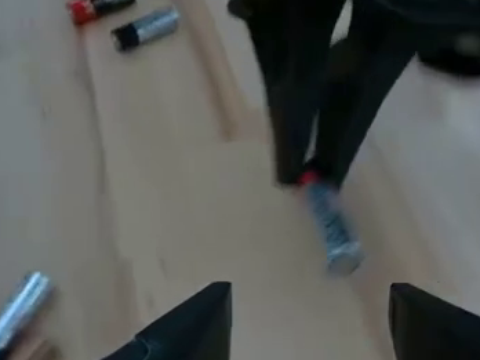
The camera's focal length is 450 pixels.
The gripper needs to line up with the battery at [145, 29]; what side-to-side move does that take? Answer in cm.

I'd say 9.2 centimeters left.

Would the jaws have to travel up or down in the wrist-cam image to be aimed directly at the battery at [145, 29]?

Up, in the image.

Would the hand remain short of the battery at [145, 29] following a 53 centimeters forward move along its axis?

nope

